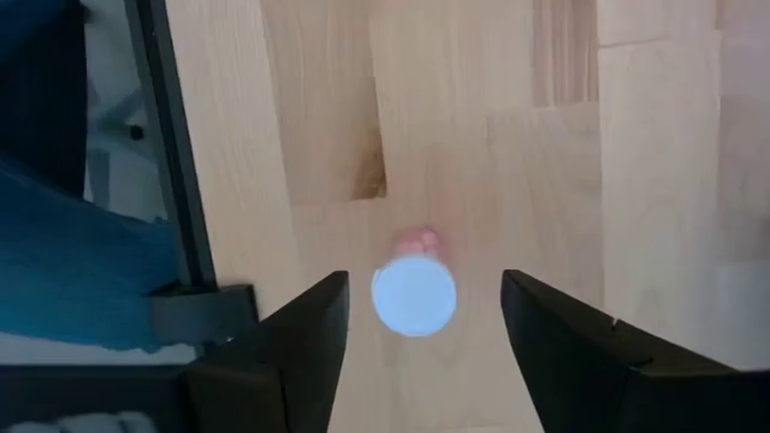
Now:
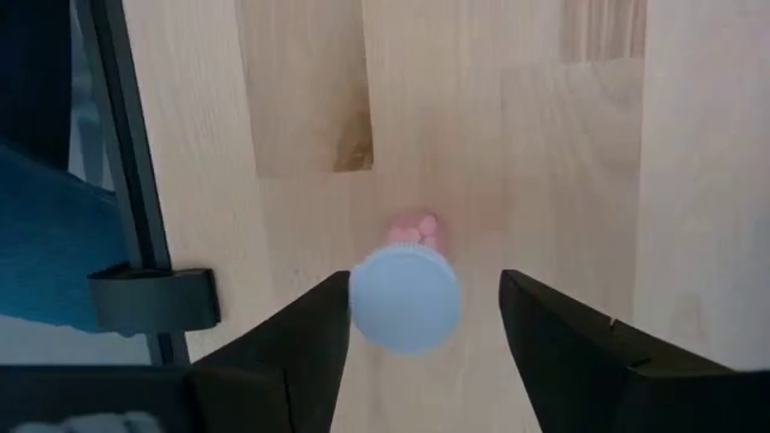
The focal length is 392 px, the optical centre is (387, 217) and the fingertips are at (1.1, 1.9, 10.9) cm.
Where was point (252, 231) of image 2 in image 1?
[286, 251]
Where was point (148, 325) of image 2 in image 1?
[196, 336]
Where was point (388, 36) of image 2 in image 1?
[395, 91]
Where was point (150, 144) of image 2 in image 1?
[198, 180]
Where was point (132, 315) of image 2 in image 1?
[183, 327]
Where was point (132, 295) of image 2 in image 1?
[182, 310]
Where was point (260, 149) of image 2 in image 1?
[291, 182]
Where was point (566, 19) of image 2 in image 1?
[535, 73]
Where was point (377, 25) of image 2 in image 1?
[386, 83]
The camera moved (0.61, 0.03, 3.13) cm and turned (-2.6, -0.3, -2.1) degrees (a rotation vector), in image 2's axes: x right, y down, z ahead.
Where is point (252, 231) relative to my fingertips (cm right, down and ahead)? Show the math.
In image 1: (286, 251)
Lens distortion: small
Without the rotation = (286, 251) rotated by (2.6, 0.3, 2.1) degrees = (288, 229)
Parallax in x = 288 - 252 = 36 px
Pixels from centre = 288 - 387 = -99 px
Depth = (focal length × move right - pixels from centre × move ahead) / parallax = (392 × 0.61 - (-99) × 3.13) / 36 = (239.12 - (-309.87)) / 36 = 548.99 / 36 = 15.2 cm
Right of the camera = (x - centre x) × depth / focal length = (252 - 387) × 15.2 / 392 = -5.2 cm
Down from the camera = (y - centre y) × depth / focal length = (231 - 217) × 15.2 / 392 = 0.5 cm
From the fingertips = (right, down, depth) - fingertips = (-5.2, 0.5, 15.2) - (1.1, 1.9, 10.9) = (-6.3, -1.4, 4.3) cm
Between the fingers? no
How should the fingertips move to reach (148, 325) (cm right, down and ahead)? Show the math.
In image 1: (196, 336)
Lens distortion: small
Without the rotation = (196, 336) rotated by (2.6, 0.3, 2.1) degrees = (197, 310)
Parallax in x = 197 - 148 = 49 px
Pixels from centre = 197 - 387 = -190 px
Depth = (focal length × move right - pixels from centre × move ahead) / parallax = (392 × 0.61 - (-190) × 3.13) / 49 = (239.12 - (-594.7)) / 49 = 833.82 / 49 = 17.0 cm
Right of the camera = (x - centre x) × depth / focal length = (148 - 387) × 17.0 / 392 = -10.4 cm
Down from the camera = (y - centre y) × depth / focal length = (325 - 217) × 17.0 / 392 = 4.7 cm
From the fingertips = (right, down, depth) - fingertips = (-10.4, 4.7, 17.0) - (1.1, 1.9, 10.9) = (-11.5, 2.8, 6.1) cm
Between the fingers? no
